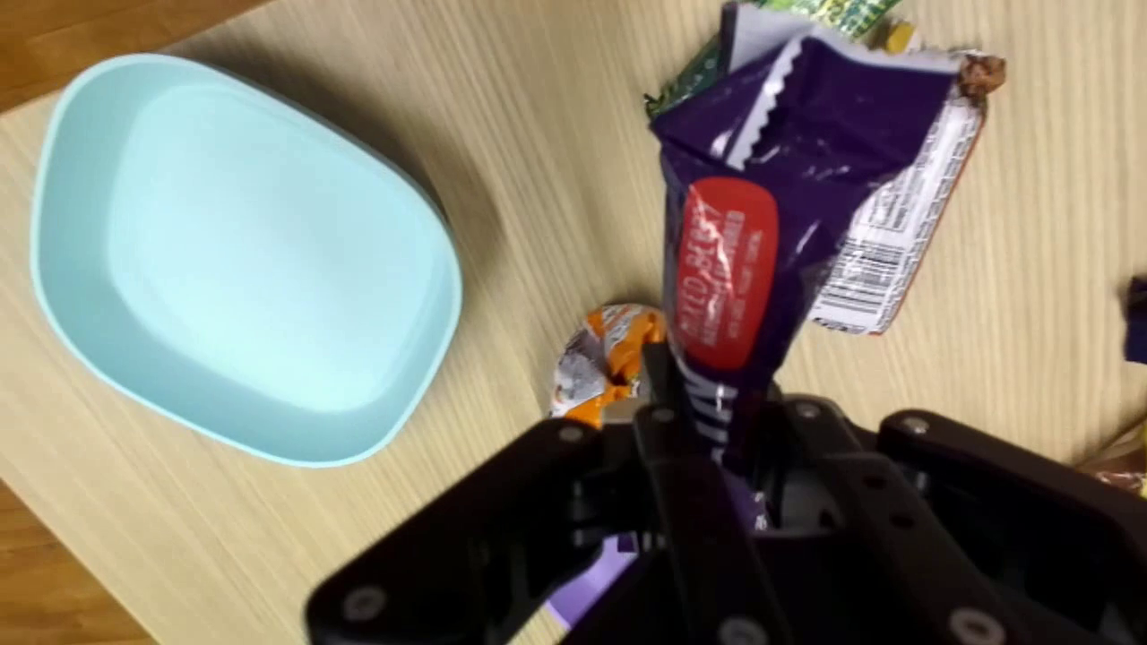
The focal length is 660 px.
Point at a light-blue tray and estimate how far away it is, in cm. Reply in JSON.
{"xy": [252, 261], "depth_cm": 32.6}
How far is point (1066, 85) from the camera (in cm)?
25.4
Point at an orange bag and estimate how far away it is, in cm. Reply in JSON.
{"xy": [609, 367], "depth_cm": 28.7}
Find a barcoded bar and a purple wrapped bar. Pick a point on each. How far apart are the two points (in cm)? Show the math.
Barcoded bar: pixel (883, 242), depth ≈ 26.4 cm
Purple wrapped bar: pixel (762, 206), depth ≈ 11.4 cm
Gap in the image plane ≈ 9.1 cm
Depth gap = 26.4 − 11.4 = 15.0 cm
Distance = √(gap in the image plane² + depth gap²) = √(9.1² + 15.0²) = 17.5 cm
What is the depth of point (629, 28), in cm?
26.0
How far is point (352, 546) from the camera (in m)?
0.420
